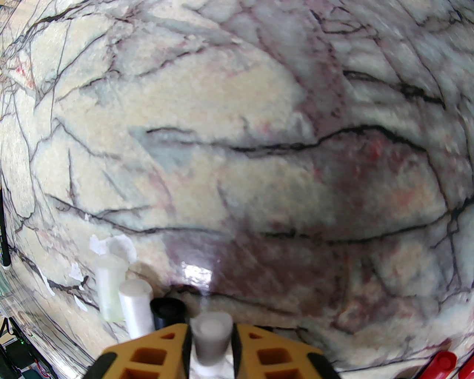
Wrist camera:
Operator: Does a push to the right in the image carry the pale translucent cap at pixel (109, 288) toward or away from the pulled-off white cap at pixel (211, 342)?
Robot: toward
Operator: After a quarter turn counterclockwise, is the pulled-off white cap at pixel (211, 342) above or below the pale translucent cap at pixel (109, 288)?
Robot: above
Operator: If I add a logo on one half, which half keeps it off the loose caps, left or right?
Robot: right
